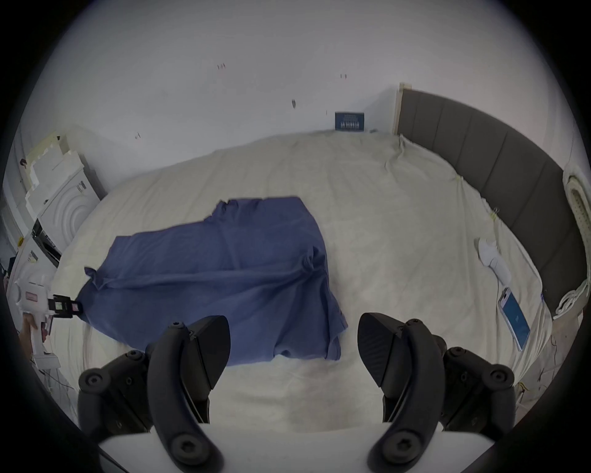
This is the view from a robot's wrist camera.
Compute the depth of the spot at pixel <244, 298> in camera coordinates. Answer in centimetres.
25.1 centimetres or so.
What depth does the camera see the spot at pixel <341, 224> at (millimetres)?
Its depth is about 346 millimetres.
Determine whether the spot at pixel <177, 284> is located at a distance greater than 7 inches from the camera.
Yes
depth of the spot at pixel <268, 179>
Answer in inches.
That's 19.3 inches.
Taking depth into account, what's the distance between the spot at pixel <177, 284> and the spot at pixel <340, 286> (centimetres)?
About 29.6 centimetres apart.
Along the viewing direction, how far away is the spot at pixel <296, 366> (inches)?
It's roughly 7.5 inches from the lens.
